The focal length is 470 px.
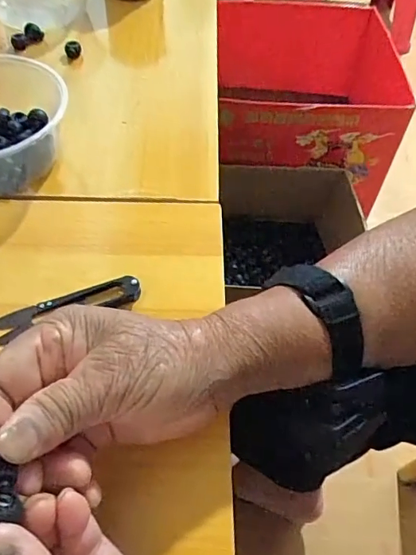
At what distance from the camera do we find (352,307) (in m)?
0.256

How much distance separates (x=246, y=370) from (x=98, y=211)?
0.197 m

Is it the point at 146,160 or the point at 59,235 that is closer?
the point at 59,235

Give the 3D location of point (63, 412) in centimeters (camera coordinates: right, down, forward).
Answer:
(-6.0, 5.6, 19.2)

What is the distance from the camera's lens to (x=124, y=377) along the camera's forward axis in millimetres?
204

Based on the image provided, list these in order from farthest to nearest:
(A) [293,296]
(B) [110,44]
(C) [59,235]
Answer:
1. (B) [110,44]
2. (C) [59,235]
3. (A) [293,296]

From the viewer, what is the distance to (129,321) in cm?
22.1

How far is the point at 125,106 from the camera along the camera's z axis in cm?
70.6

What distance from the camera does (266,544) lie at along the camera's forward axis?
68.5cm

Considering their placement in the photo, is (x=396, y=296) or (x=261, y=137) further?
(x=261, y=137)

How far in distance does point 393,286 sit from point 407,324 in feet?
0.077

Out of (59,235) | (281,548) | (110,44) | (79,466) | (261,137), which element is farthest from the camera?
(261,137)

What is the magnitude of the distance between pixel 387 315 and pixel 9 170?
0.996ft

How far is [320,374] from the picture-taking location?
25.9 centimetres

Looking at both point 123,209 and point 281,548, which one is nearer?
point 123,209

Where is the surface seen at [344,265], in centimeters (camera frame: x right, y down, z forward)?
(7.9, -0.7, 27.7)

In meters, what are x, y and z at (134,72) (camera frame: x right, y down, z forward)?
(-0.103, -0.285, 0.654)

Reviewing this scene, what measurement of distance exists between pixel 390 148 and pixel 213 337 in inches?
26.85

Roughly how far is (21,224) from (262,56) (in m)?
0.858

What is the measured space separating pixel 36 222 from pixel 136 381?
0.204 meters

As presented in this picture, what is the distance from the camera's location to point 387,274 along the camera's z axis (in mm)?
267

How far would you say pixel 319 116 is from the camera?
0.746 m

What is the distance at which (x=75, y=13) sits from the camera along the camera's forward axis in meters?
0.588
